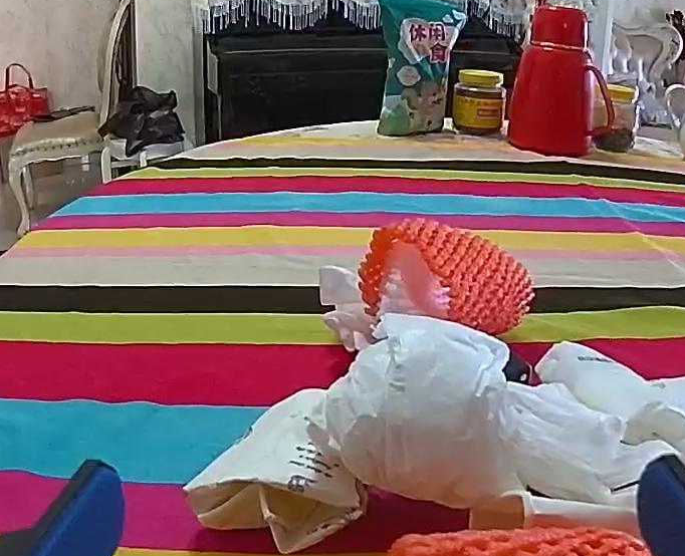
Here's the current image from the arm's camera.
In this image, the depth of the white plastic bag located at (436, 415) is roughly 20.7 centimetres.
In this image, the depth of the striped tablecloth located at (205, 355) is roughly 38.0 centimetres.
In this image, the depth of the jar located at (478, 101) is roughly 97.1 centimetres.
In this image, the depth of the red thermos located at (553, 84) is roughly 87.4 centimetres.
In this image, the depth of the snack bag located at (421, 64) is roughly 92.5 centimetres.
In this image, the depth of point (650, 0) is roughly 337.5 centimetres.
